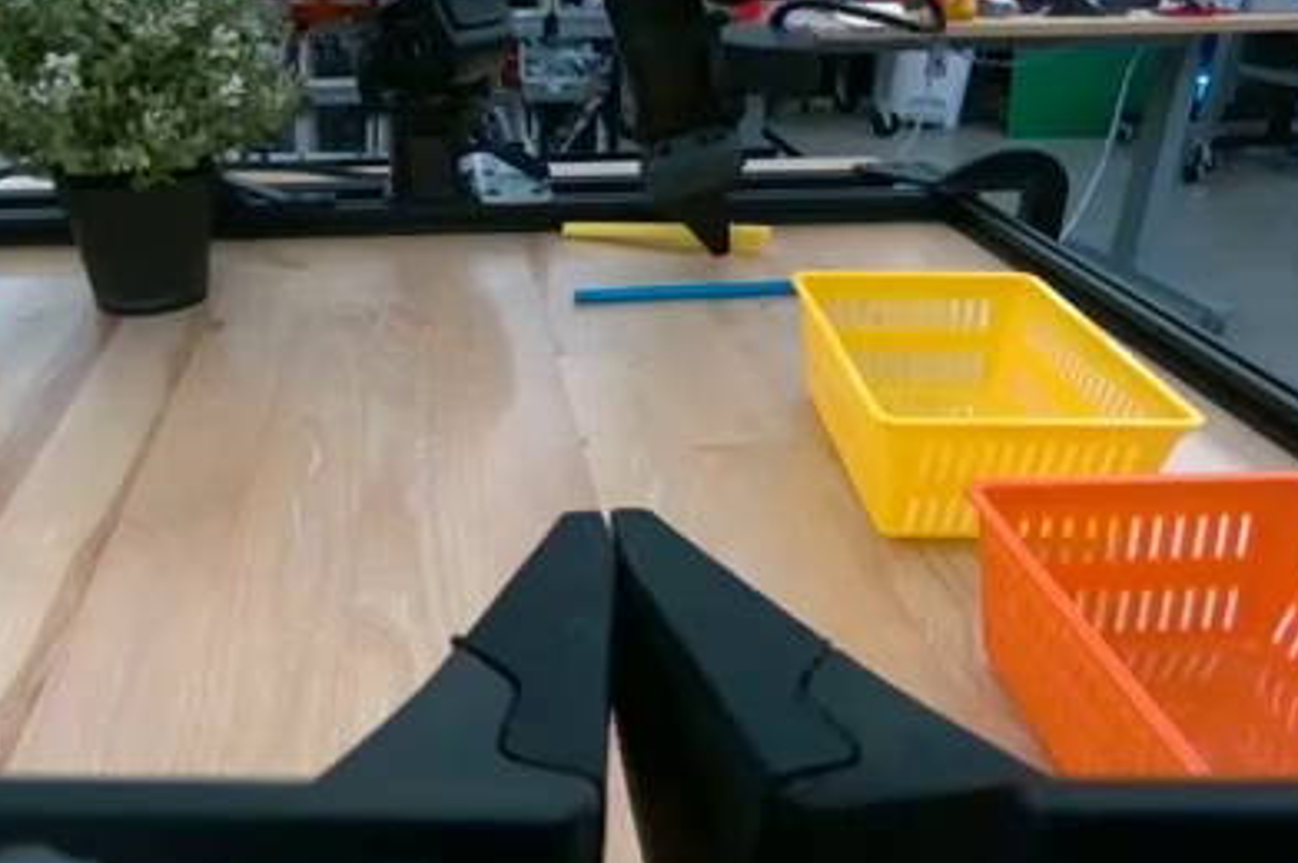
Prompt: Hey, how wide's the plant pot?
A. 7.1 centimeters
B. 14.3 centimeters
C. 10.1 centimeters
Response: A

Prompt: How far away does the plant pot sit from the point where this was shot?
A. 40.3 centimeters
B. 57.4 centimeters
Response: B

